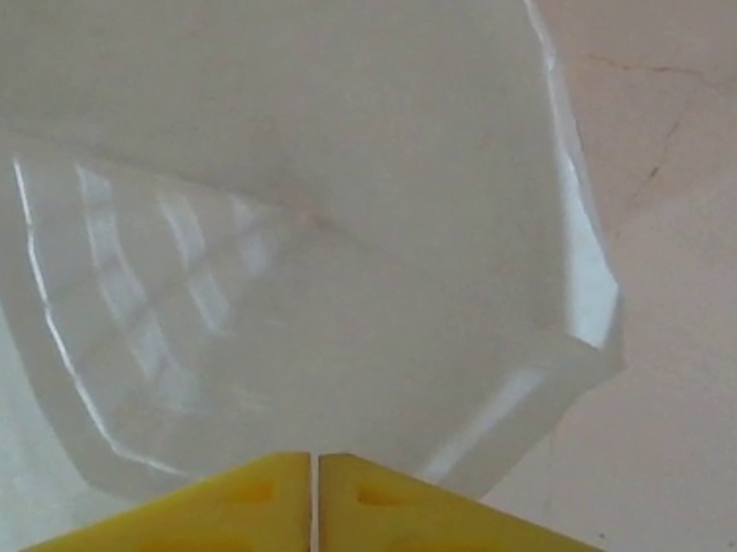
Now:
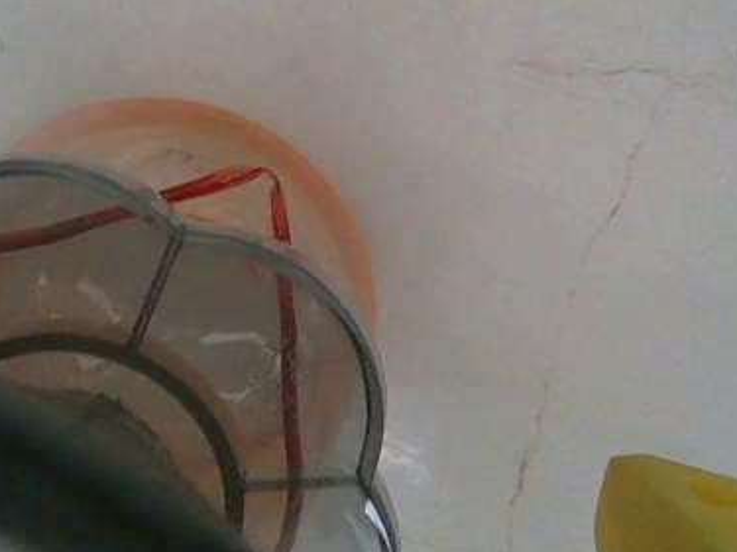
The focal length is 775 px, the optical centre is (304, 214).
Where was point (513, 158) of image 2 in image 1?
[580, 124]
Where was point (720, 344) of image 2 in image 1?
[733, 288]
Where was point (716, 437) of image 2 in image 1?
[727, 365]
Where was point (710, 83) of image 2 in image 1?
[731, 84]
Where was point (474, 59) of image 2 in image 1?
[556, 51]
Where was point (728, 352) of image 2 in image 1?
out of view
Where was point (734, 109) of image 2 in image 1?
out of view
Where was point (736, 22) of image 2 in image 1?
out of view
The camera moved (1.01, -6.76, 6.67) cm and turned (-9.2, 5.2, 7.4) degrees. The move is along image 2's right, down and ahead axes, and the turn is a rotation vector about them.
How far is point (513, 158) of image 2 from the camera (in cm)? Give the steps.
Match in image 1: (580, 124)
Lens distortion: small
Corrected for the turn = (580, 124) rotated by (9.2, -5.2, -7.4) degrees = (489, -32)
Shift in y = -32 − 158 = -190 px
Pixels from centre = -32 − 214 = -246 px
Depth = (focal length × move down − pixels from centre × move ahead) ÷ shift = (775 × (-6.76) − (-246) × 6.67) ÷ (-190) = (-5239 − (-1640.82)) ÷ (-190) = -3598.18 ÷ (-190) = 18.9 cm
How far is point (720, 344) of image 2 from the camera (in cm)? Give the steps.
Match in image 1: (733, 288)
Lens distortion: small
Corrected for the turn = (733, 288) rotated by (9.2, -5.2, -7.4) degrees = (644, 114)
Shift in y = 114 − 344 = -230 px
Pixels from centre = 114 − 214 = -100 px
Depth = (focal length × move down − pixels from centre × move ahead) ÷ shift = (775 × (-6.76) − (-100) × 6.67) ÷ (-230) = (-5239 − (-667)) ÷ (-230) = -4572 ÷ (-230) = 19.9 cm
